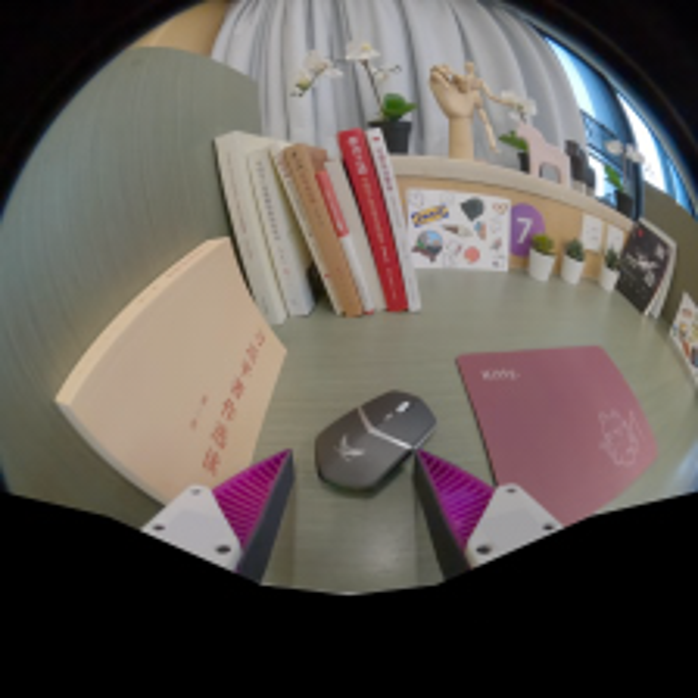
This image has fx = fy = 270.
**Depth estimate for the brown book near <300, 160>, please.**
24.2 centimeters

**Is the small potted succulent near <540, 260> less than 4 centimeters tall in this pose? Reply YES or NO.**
NO

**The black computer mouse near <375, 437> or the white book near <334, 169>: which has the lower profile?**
the black computer mouse

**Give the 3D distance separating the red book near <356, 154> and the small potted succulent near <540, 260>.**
41.0 centimeters

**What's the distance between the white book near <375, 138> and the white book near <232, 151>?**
15.9 centimeters

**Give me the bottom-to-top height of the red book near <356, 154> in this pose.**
23.3 centimeters

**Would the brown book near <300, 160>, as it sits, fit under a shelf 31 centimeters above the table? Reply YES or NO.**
YES

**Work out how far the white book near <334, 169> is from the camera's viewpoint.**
25.9 centimeters

